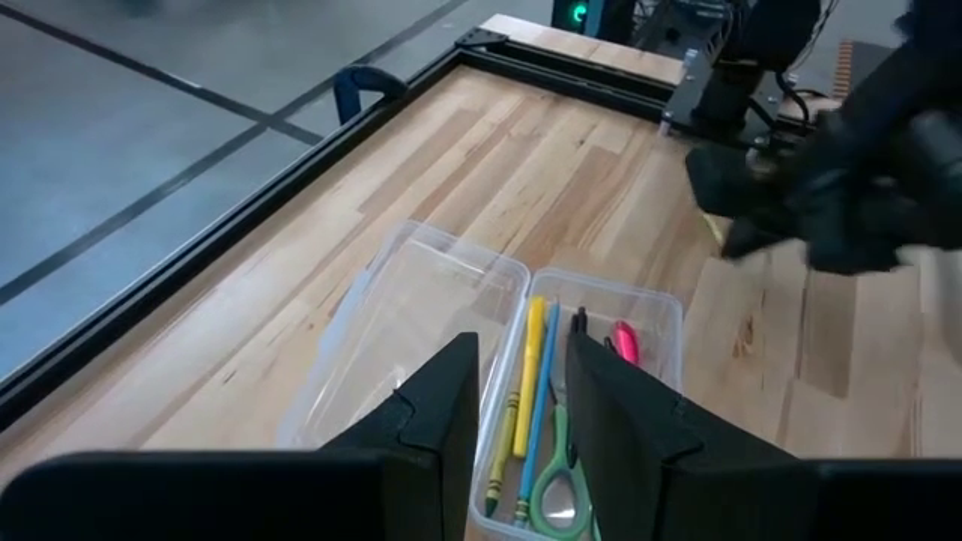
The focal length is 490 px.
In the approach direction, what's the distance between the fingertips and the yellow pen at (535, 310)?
29.6 cm
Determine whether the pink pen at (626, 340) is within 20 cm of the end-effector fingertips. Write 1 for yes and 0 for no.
0
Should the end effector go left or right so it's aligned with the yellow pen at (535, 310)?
right
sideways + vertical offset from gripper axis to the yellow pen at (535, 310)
right: 3.4 cm, then down: 12.0 cm
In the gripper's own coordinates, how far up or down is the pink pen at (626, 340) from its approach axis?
down: 13.8 cm
